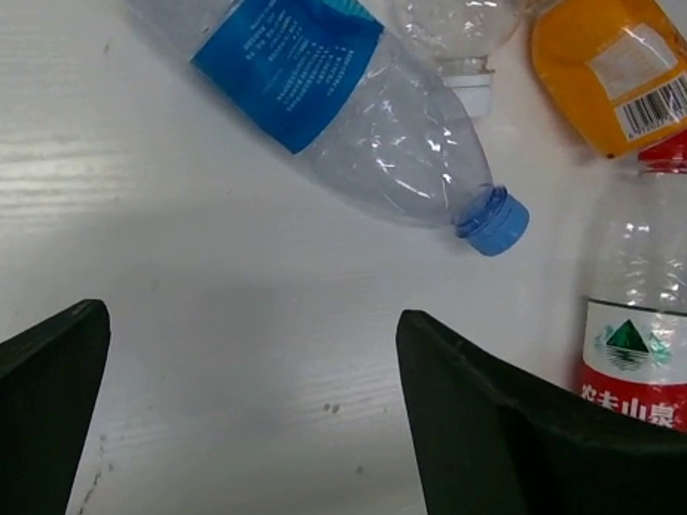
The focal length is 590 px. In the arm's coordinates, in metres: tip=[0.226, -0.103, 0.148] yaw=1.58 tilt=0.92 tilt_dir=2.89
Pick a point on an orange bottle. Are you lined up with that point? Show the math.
Orange bottle: pixel (616, 66)
Where the gripper would land, going straight down: (169, 283)
Offset right in the image: about 0.215 m
Offset up in the image: about 0.110 m
Image right, in the arm's axes = (cos(yaw), sin(yaw)) = (cos(1.58), sin(1.58)) = (-0.009, 1.000)
Image up, in the arm's axes = (-sin(yaw), cos(yaw)) = (-1.000, -0.009)
Move = offset right * image right + offset up * image up = 0.215 * (-0.009, 1.000) + 0.110 * (-1.000, -0.009) = (-0.112, 0.214) m
Goal = tip + move = (0.226, -0.103) + (-0.112, 0.214) = (0.114, 0.111) m
Distance to move = sqrt((-0.112)^2 + 0.214^2) = 0.242 m
Lined up (within 0.02 m)? 0.242 >= 0.02, so no
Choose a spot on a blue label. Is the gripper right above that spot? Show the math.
Blue label: pixel (292, 52)
Where the gripper would land, going straight down: (169, 283)
Offset right in the image: about 0.042 m
Offset up in the image: about 0.099 m
Image right, in the arm's axes = (cos(yaw), sin(yaw)) = (cos(1.58), sin(1.58)) = (-0.009, 1.000)
Image up, in the arm's axes = (-sin(yaw), cos(yaw)) = (-1.000, -0.009)
Move = offset right * image right + offset up * image up = 0.042 * (-0.009, 1.000) + 0.099 * (-1.000, -0.009) = (-0.099, 0.041) m
Goal = tip + move = (0.226, -0.103) + (-0.099, 0.041) = (0.127, -0.062) m
Distance to move = sqrt((-0.099)^2 + 0.041^2) = 0.107 m
Lined up (within 0.02 m)? 0.107 >= 0.02, so no
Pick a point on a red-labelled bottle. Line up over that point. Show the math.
Red-labelled bottle: pixel (655, 276)
Where the gripper would land, going straight down: (169, 283)
Offset right in the image: about 0.252 m
Offset up in the image: about 0.004 m
Image right, in the arm's axes = (cos(yaw), sin(yaw)) = (cos(1.58), sin(1.58)) = (-0.009, 1.000)
Image up, in the arm's axes = (-sin(yaw), cos(yaw)) = (-1.000, -0.009)
Move = offset right * image right + offset up * image up = 0.252 * (-0.009, 1.000) + 0.004 * (-1.000, -0.009) = (-0.006, 0.252) m
Goal = tip + move = (0.226, -0.103) + (-0.006, 0.252) = (0.220, 0.149) m
Distance to move = sqrt((-0.006)^2 + 0.252^2) = 0.252 m
Lined up before moving (within 0.02 m)? 0.252 >= 0.02, so no
